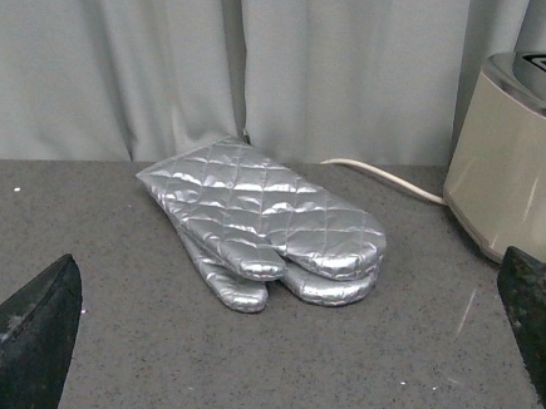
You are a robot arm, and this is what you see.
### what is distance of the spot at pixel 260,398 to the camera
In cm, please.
The spot at pixel 260,398 is at a depth of 38.9 cm.

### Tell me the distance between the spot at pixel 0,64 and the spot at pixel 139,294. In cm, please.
The segment joining the spot at pixel 0,64 and the spot at pixel 139,294 has a length of 33.2 cm.

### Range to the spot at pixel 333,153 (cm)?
The range from the camera to the spot at pixel 333,153 is 67.4 cm.

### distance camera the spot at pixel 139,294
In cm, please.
The distance between the camera and the spot at pixel 139,294 comes out to 46.7 cm.

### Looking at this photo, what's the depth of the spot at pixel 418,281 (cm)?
The spot at pixel 418,281 appears at a camera distance of 50.7 cm.

